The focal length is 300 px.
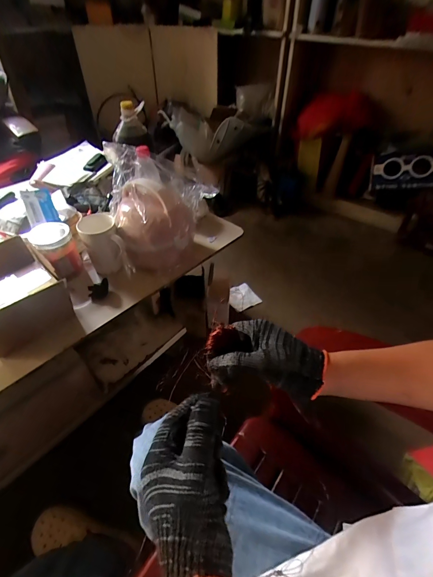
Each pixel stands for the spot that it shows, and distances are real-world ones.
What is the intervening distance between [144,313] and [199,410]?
2.569 feet

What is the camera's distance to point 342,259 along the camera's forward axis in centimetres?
169.3

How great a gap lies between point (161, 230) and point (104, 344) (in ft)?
1.602

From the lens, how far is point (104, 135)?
1.757m

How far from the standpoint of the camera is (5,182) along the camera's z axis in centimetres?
116.0

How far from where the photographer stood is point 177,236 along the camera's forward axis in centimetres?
66.4

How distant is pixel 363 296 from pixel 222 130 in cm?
119.8

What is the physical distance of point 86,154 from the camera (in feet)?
3.390

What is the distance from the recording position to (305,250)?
1774 millimetres

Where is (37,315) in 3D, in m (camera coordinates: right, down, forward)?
(-0.345, 0.052, 0.581)

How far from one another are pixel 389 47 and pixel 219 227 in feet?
2.857

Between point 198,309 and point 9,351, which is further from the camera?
point 198,309

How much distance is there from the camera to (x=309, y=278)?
1814mm

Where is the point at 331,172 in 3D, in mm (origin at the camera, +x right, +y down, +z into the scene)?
(647, -652, 1688)

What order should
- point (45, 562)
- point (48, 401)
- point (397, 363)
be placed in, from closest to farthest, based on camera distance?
point (397, 363) < point (45, 562) < point (48, 401)

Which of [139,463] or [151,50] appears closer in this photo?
[139,463]

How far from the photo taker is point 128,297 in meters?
0.669

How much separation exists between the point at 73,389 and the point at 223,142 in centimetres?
122.4

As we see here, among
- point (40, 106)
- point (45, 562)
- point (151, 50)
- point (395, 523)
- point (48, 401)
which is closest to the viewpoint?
point (395, 523)

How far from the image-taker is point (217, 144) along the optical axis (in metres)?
1.439

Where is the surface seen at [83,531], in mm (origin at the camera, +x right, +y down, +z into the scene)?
(-282, 514, 637)

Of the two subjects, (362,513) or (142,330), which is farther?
(142,330)

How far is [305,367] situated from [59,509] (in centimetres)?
73.4
